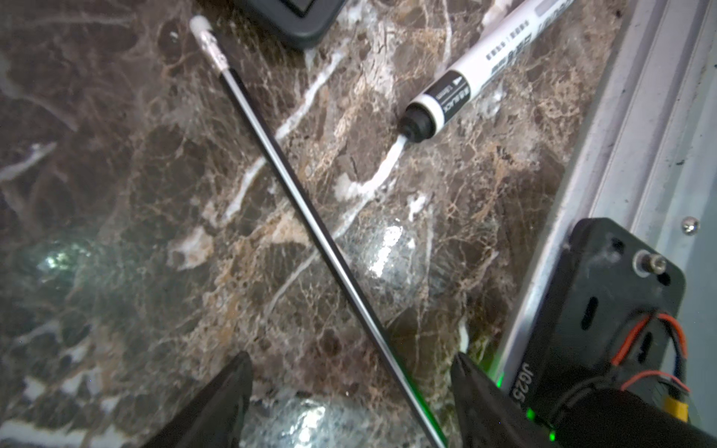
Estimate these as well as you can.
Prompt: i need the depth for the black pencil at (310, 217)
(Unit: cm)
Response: 10.1 cm.

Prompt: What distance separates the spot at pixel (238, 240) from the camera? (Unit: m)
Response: 0.098 m.

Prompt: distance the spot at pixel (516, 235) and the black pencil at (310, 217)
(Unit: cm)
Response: 10.2 cm.

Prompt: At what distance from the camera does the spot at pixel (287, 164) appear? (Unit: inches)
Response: 3.9 in.

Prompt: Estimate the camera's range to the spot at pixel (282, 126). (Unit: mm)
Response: 101 mm.

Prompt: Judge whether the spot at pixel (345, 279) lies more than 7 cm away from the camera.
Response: Yes.

